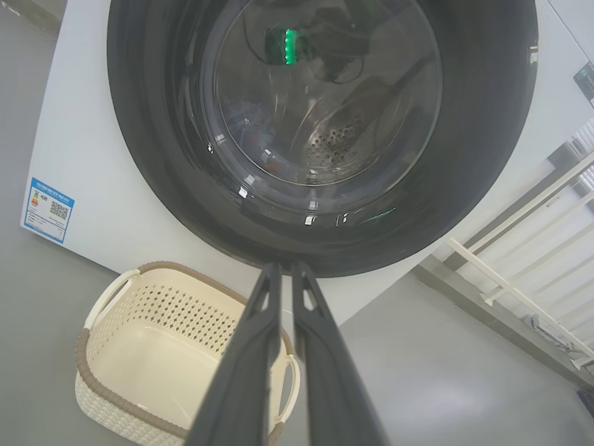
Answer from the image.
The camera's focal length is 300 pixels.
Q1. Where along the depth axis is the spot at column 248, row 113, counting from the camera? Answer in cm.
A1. 39.2 cm

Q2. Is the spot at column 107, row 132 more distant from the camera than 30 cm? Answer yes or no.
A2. yes

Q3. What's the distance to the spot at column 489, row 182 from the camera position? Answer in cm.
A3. 36.3 cm

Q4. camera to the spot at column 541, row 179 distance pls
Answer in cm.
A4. 108.1 cm

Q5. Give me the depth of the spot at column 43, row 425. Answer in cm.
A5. 32.7 cm

